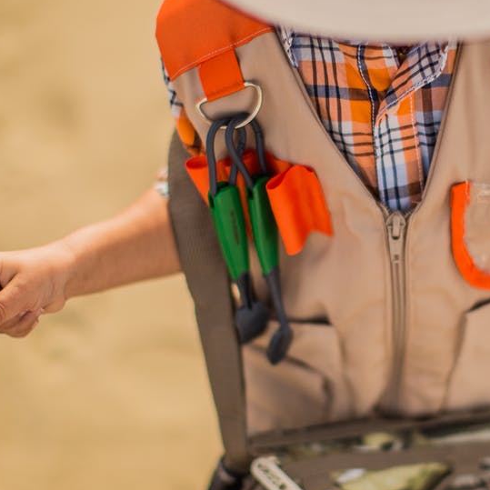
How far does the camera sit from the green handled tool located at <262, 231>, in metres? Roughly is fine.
0.72 metres

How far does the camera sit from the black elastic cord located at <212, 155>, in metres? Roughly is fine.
0.69 metres

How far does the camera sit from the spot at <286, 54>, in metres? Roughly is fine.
0.66 metres

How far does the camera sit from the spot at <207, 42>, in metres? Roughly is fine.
0.66 metres

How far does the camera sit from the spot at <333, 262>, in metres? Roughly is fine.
0.75 metres

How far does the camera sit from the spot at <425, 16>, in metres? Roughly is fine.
0.51 metres

